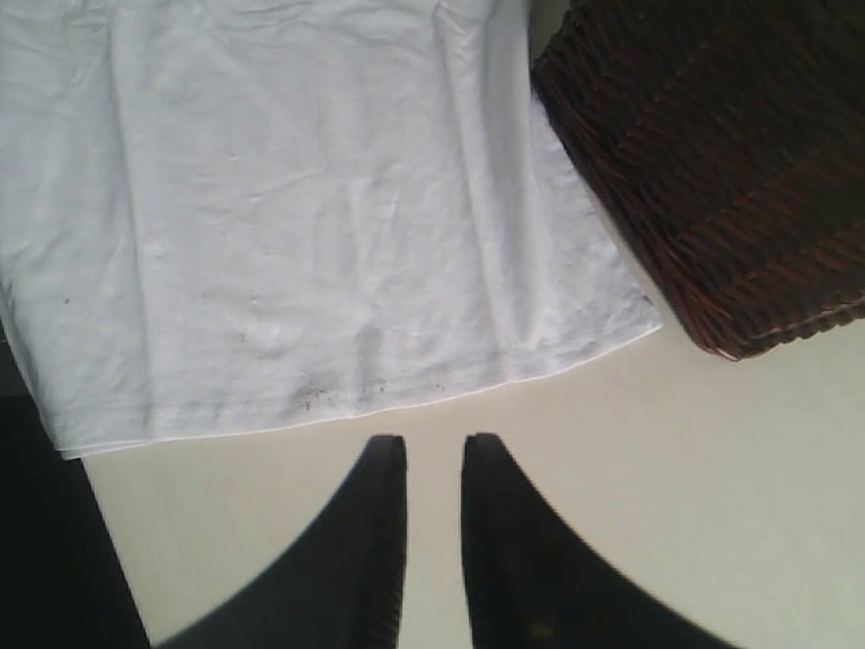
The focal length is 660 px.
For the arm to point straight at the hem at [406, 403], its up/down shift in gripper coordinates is 13.8 cm down.
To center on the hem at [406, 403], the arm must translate left.
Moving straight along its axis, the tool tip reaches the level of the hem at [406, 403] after 27.4 cm.
